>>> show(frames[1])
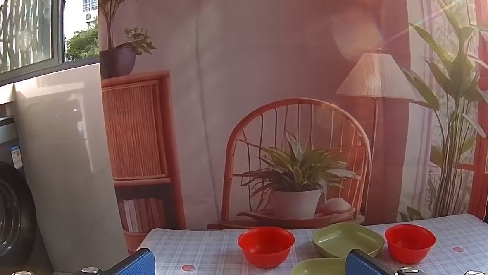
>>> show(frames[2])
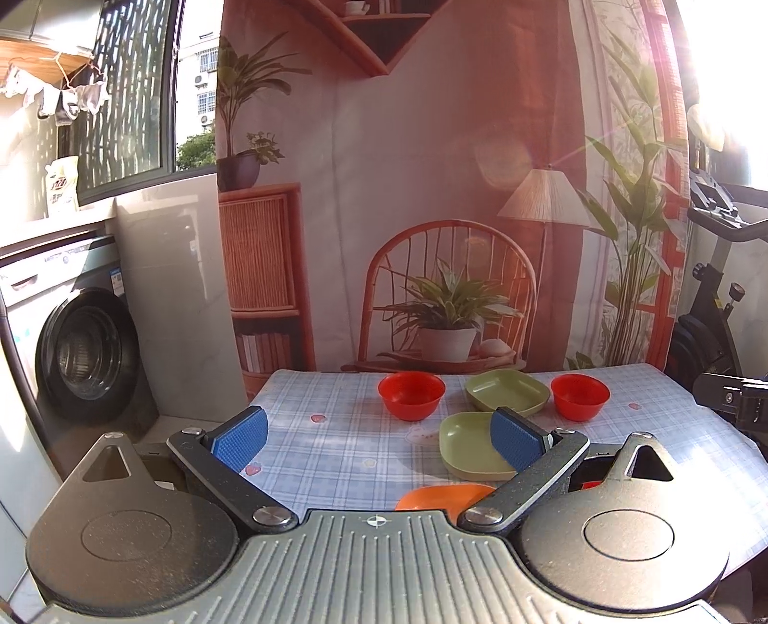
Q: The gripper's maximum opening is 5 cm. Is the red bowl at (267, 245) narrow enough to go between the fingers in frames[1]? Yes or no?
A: No.
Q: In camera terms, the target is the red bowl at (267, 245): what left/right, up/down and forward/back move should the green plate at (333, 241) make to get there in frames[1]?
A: 15.7 cm left, 0.1 cm down, 1.7 cm back.
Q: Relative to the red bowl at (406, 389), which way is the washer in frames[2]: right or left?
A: Left.
